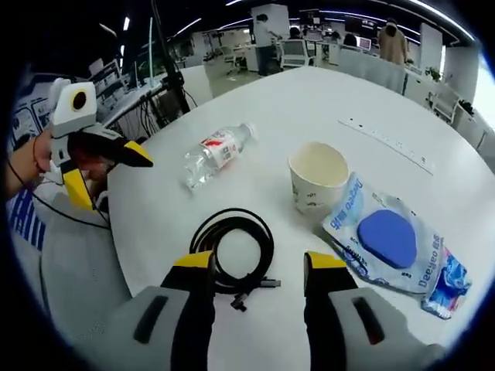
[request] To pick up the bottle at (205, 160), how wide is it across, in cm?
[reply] I'd say 5.7 centimeters.
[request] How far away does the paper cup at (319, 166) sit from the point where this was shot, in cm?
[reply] 19.7 centimeters.
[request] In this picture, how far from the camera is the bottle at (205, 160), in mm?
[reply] It's roughly 262 millimeters from the lens.
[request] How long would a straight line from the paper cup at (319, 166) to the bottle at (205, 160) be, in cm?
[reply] Estimated: 17.8 centimeters.
